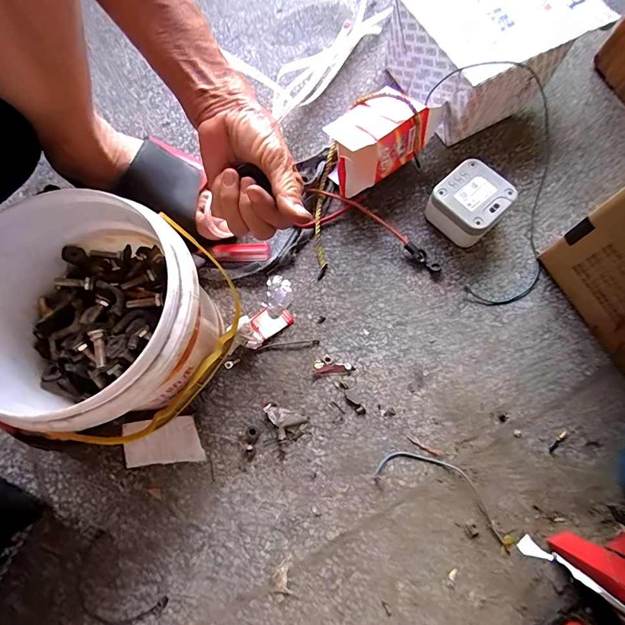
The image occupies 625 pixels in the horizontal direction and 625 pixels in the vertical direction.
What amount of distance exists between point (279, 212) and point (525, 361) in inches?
11.91

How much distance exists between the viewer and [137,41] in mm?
288

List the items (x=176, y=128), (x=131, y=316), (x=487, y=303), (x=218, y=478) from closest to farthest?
(x=131, y=316), (x=218, y=478), (x=487, y=303), (x=176, y=128)

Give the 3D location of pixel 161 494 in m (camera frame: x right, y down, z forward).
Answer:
(-0.152, 0.183, 0.370)

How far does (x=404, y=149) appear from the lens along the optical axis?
418mm

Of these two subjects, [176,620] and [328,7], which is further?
[328,7]

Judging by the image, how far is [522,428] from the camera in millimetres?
369

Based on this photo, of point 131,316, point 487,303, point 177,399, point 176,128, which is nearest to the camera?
point 131,316

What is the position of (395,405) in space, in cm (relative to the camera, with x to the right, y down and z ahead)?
(8.7, 9.7, 38.3)

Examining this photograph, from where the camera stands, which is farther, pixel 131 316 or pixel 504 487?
pixel 504 487

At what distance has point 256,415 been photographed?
15.21 inches

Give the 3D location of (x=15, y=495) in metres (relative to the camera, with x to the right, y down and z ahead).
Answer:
(-0.293, 0.180, 0.363)

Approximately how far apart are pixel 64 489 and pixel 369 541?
0.311 metres

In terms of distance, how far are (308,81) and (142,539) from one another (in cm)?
57.7

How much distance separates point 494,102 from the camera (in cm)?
42.3

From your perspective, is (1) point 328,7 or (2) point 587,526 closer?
(2) point 587,526

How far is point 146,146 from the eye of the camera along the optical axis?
39.7 cm

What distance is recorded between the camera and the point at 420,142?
1.385 ft

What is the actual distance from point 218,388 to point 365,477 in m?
0.177

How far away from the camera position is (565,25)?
1.265 ft

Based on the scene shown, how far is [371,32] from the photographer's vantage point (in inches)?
19.97

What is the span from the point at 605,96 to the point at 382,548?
59.8cm

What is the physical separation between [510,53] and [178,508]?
57.2 cm
